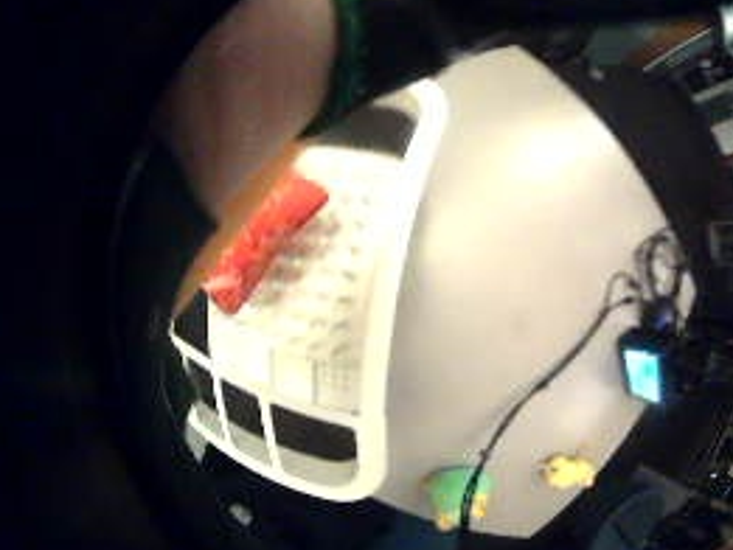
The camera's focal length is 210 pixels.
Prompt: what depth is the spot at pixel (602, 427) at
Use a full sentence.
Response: The camera depth at the spot at pixel (602, 427) is 16.1 cm.

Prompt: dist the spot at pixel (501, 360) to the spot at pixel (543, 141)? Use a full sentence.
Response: Going straight from the spot at pixel (501, 360) to the spot at pixel (543, 141) covers 39.6 cm.

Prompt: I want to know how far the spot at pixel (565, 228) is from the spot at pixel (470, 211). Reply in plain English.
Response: Straight-line distance, the spot at pixel (565, 228) to the spot at pixel (470, 211): 16.7 cm.

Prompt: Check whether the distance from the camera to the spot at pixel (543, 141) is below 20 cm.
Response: No.

